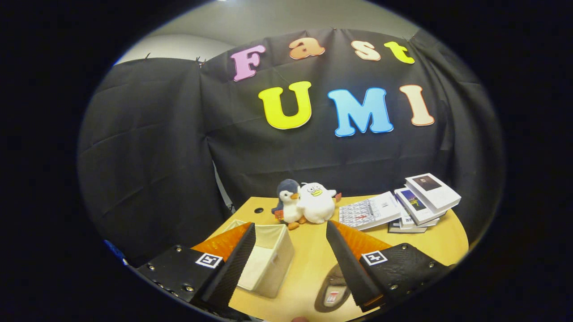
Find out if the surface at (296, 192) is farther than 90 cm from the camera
nope

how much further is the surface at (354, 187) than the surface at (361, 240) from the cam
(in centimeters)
about 71.0 cm

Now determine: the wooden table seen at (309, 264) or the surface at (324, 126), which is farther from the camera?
the surface at (324, 126)

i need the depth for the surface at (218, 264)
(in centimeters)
about 6.2 cm

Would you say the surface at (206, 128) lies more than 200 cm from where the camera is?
nope

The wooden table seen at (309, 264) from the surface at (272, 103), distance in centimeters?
about 91.0 cm

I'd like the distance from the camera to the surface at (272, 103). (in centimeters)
about 78.9 cm

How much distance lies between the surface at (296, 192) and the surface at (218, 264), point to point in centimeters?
about 50.8 cm

